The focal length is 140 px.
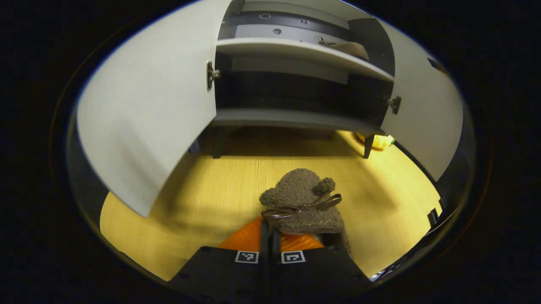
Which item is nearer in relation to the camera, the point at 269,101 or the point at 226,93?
the point at 269,101

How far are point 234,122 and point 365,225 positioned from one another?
0.35 meters

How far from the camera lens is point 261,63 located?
1.325 ft

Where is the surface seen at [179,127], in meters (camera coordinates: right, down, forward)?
(-0.106, -0.035, 0.130)

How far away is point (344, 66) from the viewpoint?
0.30m

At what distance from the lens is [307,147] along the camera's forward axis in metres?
0.39

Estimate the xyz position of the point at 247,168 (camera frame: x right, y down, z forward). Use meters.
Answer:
(-0.052, 0.037, 0.304)

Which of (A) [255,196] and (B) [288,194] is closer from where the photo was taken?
(B) [288,194]

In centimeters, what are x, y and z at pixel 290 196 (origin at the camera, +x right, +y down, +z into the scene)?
(2.1, 5.0, 13.2)

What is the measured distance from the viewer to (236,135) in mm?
423

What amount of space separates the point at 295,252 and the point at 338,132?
0.56 meters

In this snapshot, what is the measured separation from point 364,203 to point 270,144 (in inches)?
12.17

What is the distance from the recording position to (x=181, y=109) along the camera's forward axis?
128mm

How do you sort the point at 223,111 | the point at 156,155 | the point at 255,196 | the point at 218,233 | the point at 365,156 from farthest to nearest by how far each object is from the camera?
the point at 365,156
the point at 223,111
the point at 255,196
the point at 218,233
the point at 156,155

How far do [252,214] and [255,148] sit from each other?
21.1cm

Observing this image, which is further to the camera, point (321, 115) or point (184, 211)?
point (321, 115)

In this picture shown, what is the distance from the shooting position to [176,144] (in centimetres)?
12.7

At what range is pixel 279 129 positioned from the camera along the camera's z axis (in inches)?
18.97

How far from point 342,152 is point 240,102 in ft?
1.18

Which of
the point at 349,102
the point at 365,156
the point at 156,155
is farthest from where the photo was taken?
the point at 349,102

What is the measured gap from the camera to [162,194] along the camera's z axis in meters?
0.21

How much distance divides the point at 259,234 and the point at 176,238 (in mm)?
173

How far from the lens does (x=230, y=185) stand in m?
0.26
